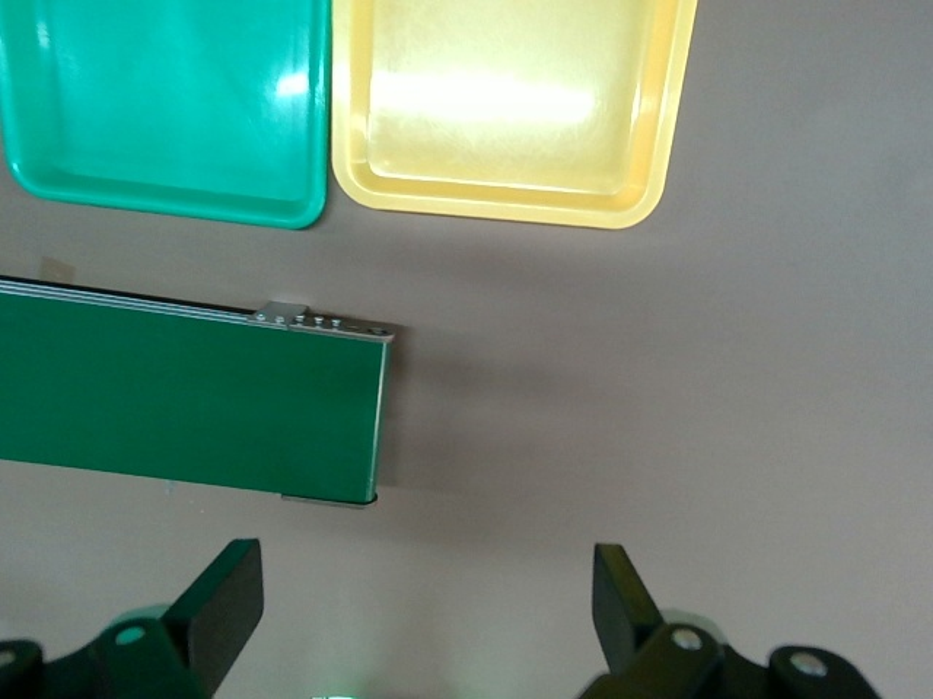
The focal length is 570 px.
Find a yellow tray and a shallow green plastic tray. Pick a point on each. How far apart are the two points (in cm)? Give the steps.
Yellow tray: at (519, 109), depth ≈ 45.6 cm
Shallow green plastic tray: at (182, 108), depth ≈ 45.5 cm
Gap across the image ≈ 27.4 cm
Depth gap = 45.6 - 45.5 = 0.1 cm
Distance = √(gap across the image² + depth gap²) = √(27.4² + 0.1²) = 27.4 cm
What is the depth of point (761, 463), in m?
0.559
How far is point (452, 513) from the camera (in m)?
0.578
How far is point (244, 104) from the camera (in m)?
0.454
